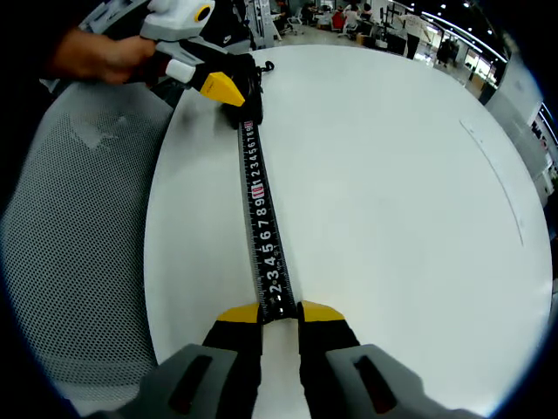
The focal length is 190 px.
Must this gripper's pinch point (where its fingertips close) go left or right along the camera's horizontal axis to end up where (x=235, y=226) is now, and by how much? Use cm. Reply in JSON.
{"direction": "left", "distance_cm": 4.5}

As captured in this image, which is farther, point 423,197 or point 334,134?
point 334,134

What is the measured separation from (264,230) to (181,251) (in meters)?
0.085

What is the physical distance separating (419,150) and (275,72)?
0.977 ft

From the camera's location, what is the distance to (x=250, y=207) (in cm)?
14.4

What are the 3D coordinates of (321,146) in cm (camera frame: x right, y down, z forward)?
(4.2, -7.6, 18.8)

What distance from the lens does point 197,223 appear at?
0.527ft

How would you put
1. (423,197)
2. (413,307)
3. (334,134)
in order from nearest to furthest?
1. (413,307)
2. (423,197)
3. (334,134)

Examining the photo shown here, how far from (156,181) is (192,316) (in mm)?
165

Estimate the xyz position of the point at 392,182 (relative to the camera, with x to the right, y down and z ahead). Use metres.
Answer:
(0.113, -0.035, 0.164)

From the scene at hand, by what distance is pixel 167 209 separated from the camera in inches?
6.71

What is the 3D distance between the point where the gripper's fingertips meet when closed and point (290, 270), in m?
0.024

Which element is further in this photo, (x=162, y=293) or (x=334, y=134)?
(x=334, y=134)

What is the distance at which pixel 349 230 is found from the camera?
0.148 meters

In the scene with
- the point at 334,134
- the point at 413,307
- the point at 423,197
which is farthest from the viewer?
the point at 334,134

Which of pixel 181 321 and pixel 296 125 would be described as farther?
pixel 296 125

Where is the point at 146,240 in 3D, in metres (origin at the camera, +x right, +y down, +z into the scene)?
(-0.146, 0.025, 0.157)

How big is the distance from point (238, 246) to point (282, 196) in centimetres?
5.8

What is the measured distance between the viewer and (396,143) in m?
0.187

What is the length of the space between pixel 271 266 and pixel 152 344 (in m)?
0.164

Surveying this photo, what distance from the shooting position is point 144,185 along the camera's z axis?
0.203m

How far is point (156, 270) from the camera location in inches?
5.64

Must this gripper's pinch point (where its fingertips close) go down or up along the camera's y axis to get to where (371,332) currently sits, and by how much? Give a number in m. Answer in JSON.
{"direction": "down", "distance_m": 0.029}

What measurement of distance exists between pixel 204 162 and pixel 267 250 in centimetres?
13.3

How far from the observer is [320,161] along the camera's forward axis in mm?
179

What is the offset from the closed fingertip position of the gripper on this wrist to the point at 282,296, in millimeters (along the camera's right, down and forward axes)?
(-4, -11, -15)

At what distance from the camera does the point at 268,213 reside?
0.139 metres
